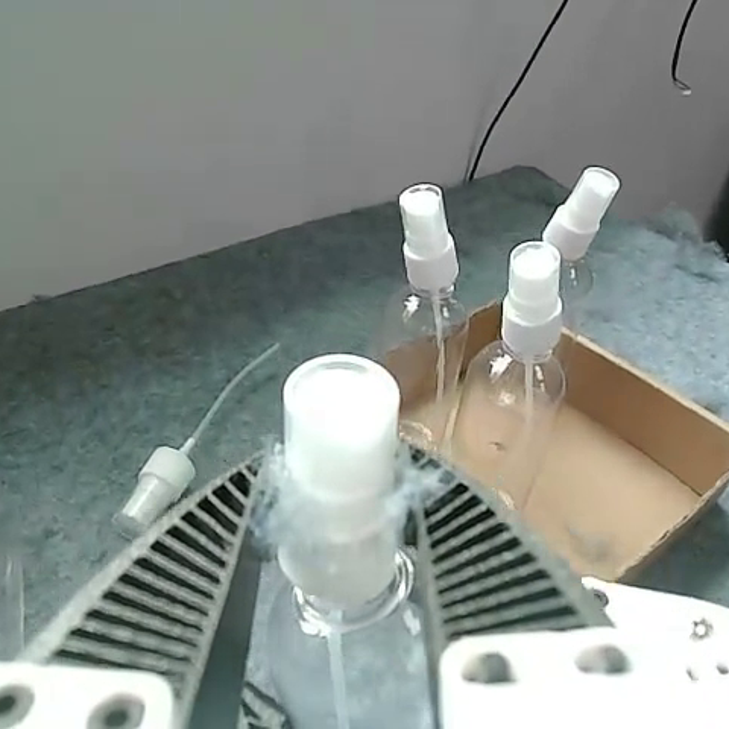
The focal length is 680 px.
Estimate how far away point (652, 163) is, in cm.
92.6
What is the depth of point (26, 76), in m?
0.45
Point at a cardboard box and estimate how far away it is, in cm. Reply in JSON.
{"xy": [638, 459], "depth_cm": 43.0}
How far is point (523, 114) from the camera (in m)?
0.73
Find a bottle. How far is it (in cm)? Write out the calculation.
Location: (514, 391)
Opposite edges: (475, 357), (564, 387)
Size in pixels = sqrt((564 - 475)^2 + (387 - 357)^2) = 94 px
Real size: about 4.4 cm
Depth = focal length * real size / size in pixels = 680 * 4.4 / 94 = 31.8 cm
